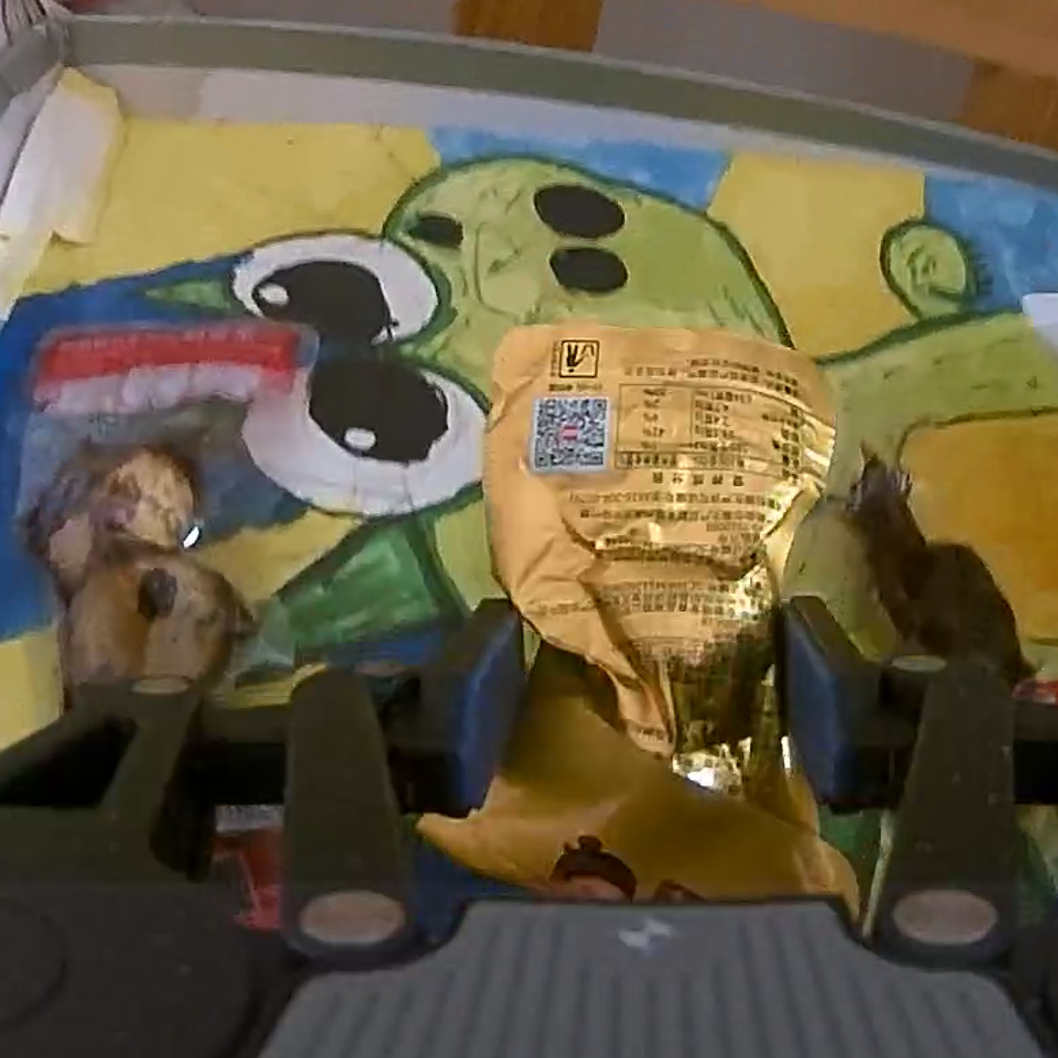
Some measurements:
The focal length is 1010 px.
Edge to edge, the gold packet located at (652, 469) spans 46 mm.
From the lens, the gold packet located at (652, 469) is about 156 mm away.
